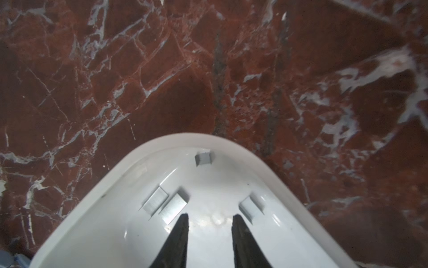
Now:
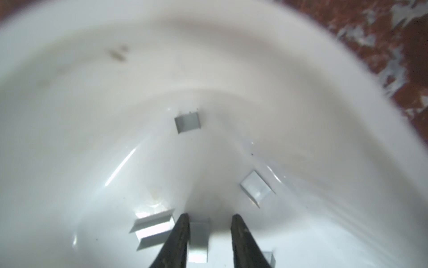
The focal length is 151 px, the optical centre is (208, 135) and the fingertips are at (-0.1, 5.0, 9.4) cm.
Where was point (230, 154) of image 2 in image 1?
[232, 182]
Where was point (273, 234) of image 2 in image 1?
[264, 246]
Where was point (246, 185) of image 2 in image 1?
[244, 204]
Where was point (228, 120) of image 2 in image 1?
[231, 159]
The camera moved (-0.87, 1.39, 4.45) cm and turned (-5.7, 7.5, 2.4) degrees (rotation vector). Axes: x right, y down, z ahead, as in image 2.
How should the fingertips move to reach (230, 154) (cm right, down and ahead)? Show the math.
In image 1: (232, 182)
Lens distortion: small
With the camera's turn undone = (232, 182) rotated by (5.7, -7.5, -2.4) degrees = (213, 165)
Parallax in x = 213 − 230 = -17 px
Pixels from centre = 213 − 208 = 5 px
Depth = (focal length × move right − pixels from centre × move ahead) / parallax = (151 × (-0.87) − 5 × 4.45) / (-17) = (-131.37 − 22.25) / (-17) = -153.62 / (-17) = 9.0 cm
Right of the camera = (x − centre x) × depth / focal length = (230 − 208) × 9.0 / 151 = 1.3 cm
Down from the camera = (y − centre y) × depth / focal length = (154 − 135) × 9.0 / 151 = 1.1 cm
From the fingertips = (right, down, depth) − fingertips = (1.3, 1.1, 9.0) − (-0.1, 5.0, 9.4) = (1.4, -3.9, -0.4) cm
Between the fingers? no
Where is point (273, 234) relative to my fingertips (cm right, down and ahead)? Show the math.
In image 1: (264, 246)
Lens distortion: small
With the camera's turn undone = (264, 246) rotated by (5.7, -7.5, -2.4) degrees = (244, 219)
Parallax in x = 244 − 273 = -29 px
Pixels from centre = 244 − 208 = 36 px
Depth = (focal length × move right − pixels from centre × move ahead) / parallax = (151 × (-0.87) − 36 × 4.45) / (-29) = (-131.37 − 160.2) / (-29) = -291.57 / (-29) = 10.1 cm
Right of the camera ≈ 4.4 cm
Down from the camera ≈ 6.3 cm
From the fingertips = (right, down, depth) − fingertips = (4.4, 6.3, 10.1) − (-0.1, 5.0, 9.4) = (4.5, 1.3, 0.7) cm
Between the fingers? maybe
